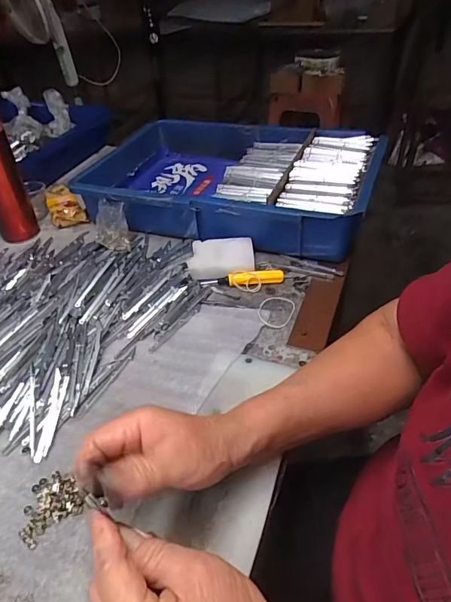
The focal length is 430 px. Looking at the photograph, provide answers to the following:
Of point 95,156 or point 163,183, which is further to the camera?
point 95,156

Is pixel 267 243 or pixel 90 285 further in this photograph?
pixel 267 243

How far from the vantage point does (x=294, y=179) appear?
1.934 ft

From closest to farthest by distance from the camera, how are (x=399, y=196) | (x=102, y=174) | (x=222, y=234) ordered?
(x=222, y=234)
(x=102, y=174)
(x=399, y=196)

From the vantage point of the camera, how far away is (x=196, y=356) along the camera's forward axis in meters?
0.445

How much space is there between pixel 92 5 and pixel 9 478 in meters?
1.991

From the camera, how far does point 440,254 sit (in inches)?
56.79

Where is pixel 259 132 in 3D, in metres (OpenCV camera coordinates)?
(0.056, -0.282, 0.715)

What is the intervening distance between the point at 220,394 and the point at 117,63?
5.824ft

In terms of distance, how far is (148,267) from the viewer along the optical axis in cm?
54.5

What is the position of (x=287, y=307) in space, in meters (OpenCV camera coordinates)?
(0.072, 0.008, 0.500)

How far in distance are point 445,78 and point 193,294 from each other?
1790 mm

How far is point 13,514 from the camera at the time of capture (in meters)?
0.338

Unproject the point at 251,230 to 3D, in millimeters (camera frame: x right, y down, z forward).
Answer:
(34, -91, 555)

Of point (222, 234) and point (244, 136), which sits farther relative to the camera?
point (244, 136)

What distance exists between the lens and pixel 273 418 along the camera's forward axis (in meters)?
0.316

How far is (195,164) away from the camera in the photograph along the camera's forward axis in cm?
78.3

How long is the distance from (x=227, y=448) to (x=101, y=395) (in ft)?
0.591

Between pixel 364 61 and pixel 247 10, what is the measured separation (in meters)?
0.477

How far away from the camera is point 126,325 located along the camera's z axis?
0.480 m

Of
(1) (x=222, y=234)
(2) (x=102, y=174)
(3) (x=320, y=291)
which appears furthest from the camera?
(2) (x=102, y=174)

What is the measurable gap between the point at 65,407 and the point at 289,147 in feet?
1.723

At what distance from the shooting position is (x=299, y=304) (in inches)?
19.80
